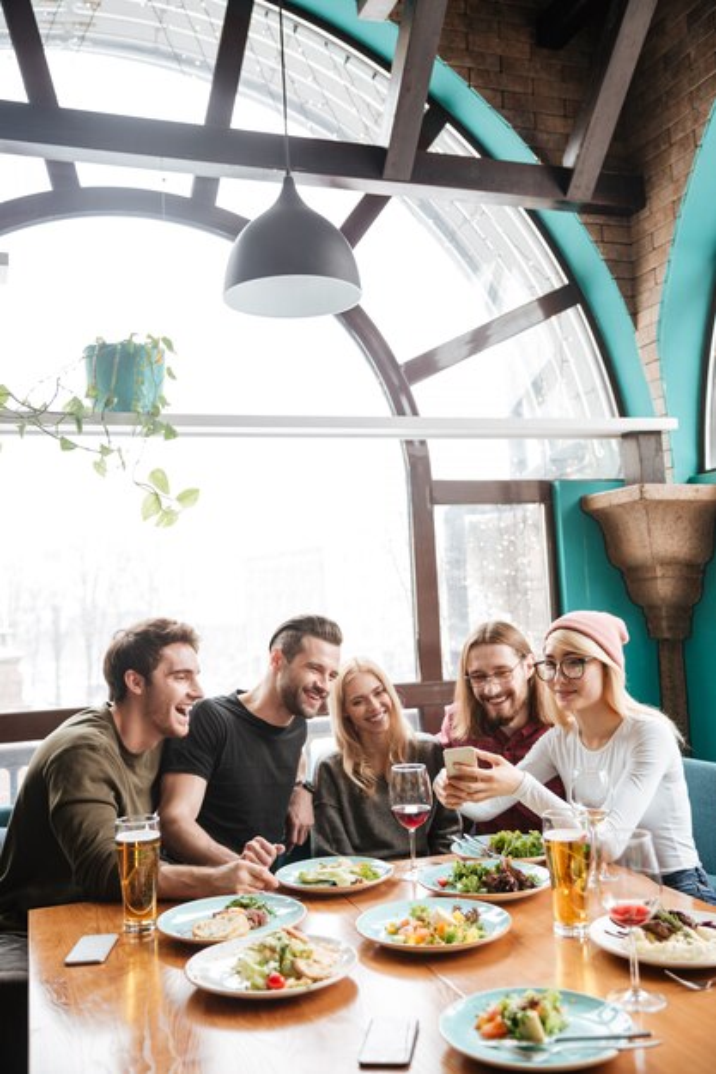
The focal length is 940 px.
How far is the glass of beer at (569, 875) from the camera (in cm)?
159.7
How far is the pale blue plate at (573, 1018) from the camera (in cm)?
119.6
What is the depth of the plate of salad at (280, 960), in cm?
144.5
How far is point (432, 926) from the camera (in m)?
1.658
